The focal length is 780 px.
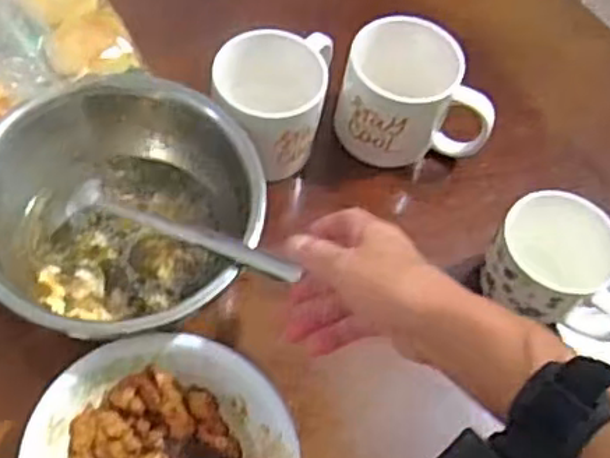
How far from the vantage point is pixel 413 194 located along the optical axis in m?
0.769

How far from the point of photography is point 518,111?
2.532ft

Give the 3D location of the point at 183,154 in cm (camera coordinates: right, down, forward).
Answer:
(-10.3, -6.2, 64.4)

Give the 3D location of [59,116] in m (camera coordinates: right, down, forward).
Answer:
(-0.202, -0.092, 0.621)

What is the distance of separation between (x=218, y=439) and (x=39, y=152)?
0.905ft

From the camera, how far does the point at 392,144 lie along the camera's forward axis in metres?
0.679

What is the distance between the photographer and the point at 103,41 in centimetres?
62.3

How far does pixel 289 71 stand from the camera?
0.633m

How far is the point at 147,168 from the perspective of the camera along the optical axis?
0.654 metres

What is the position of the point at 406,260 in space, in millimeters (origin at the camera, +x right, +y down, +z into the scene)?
(55, 17, 449)

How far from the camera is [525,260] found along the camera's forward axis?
0.593 m

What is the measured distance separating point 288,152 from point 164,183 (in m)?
0.107

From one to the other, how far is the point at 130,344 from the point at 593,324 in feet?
1.135

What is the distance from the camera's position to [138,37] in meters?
0.813

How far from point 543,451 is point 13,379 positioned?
393 millimetres

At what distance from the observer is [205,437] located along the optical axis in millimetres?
543

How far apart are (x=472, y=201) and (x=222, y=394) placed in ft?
1.142

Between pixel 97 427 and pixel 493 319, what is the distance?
0.283 metres
